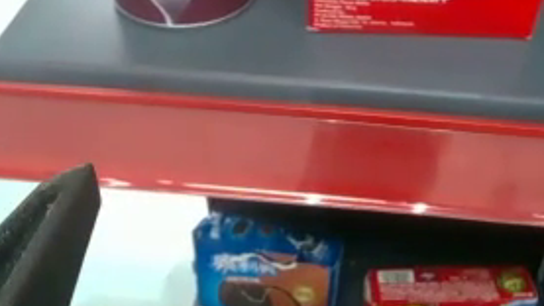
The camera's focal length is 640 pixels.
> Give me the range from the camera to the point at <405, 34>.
Approx. 0.276 m
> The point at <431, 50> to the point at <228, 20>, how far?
Approx. 0.087 m
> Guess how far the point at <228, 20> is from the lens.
Approx. 0.286 m
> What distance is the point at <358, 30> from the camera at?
Approx. 0.277 m
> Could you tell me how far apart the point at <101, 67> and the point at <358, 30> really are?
Approx. 0.107 m
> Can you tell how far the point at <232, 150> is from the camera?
Approx. 0.260 m
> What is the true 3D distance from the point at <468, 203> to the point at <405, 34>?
Approx. 0.076 m
